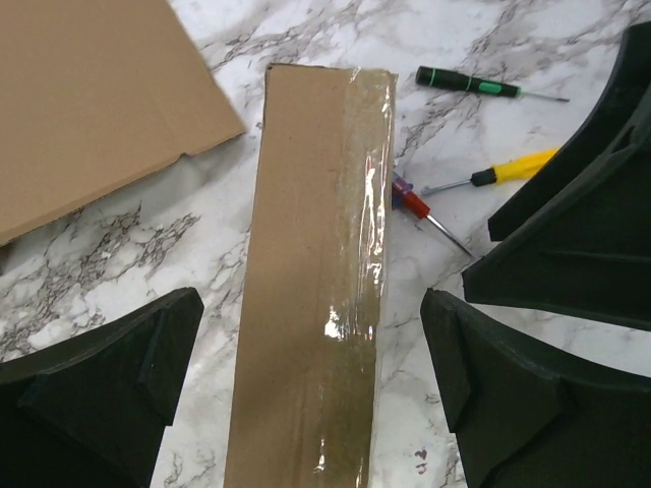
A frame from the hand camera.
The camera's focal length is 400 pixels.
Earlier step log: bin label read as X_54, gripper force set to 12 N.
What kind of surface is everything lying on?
White marble-patterned surface

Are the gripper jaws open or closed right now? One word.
Open

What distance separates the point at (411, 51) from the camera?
390 mm.

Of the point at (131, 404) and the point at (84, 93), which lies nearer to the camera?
The point at (131, 404).

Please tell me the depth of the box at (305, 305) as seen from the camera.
173 mm.

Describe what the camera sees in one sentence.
Black gripper fingers are around a long piece of brown cardboard with clear tape along one side, with three screwdrivers and another piece of cardboard nearby.

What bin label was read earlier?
X_54

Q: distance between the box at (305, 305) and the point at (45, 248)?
316 mm.

